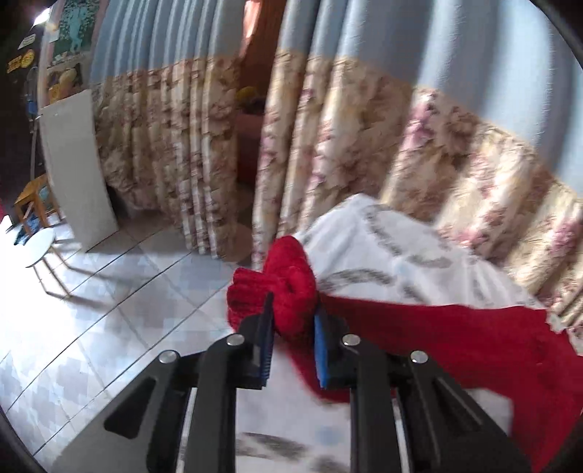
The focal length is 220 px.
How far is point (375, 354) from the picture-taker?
6.7 centimetres

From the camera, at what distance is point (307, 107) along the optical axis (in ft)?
1.547

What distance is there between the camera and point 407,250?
0.286m

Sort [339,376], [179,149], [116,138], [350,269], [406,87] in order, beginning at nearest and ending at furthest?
[339,376], [350,269], [406,87], [179,149], [116,138]

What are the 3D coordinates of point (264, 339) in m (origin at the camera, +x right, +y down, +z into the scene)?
(-0.011, 0.039, 0.080)

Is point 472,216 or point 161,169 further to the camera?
point 161,169

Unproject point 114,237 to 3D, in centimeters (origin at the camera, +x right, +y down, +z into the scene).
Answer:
(-117.5, -1.1, 114.4)

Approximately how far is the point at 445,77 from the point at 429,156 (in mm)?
194

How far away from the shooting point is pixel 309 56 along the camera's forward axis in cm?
40.3

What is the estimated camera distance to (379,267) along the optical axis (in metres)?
0.260

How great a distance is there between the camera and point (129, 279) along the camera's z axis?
965mm

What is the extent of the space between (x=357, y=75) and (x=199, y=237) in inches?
38.54

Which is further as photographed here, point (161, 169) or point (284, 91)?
point (161, 169)

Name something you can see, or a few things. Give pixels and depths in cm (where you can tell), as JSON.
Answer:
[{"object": "small round stool", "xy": [40, 244]}, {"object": "white board", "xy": [77, 171]}, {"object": "sleeve", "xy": [456, 338], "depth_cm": 17.2}, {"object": "tiled floor", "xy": [91, 317]}]

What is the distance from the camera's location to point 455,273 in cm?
27.1

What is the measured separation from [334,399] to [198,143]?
0.852 m

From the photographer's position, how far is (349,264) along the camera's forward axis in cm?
25.8

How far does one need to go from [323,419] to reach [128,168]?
57.22 inches
